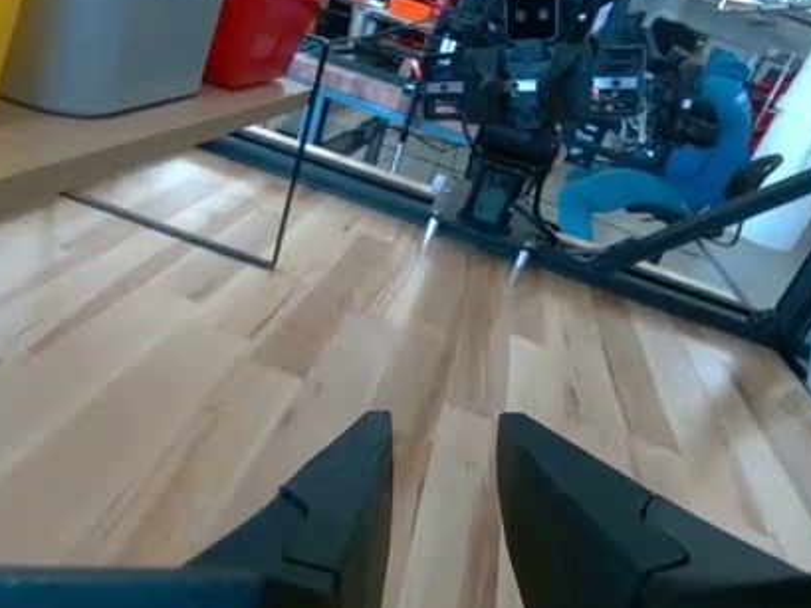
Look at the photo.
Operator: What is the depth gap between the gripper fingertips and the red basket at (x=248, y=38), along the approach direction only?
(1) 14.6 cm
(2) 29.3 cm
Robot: 2
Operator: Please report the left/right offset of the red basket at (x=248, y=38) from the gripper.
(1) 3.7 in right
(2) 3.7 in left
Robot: 2
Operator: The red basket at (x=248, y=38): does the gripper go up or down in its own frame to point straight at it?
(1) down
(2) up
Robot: 2
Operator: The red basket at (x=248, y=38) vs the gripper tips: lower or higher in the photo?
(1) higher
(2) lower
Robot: 1
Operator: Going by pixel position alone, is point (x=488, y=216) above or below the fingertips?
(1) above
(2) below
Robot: 1
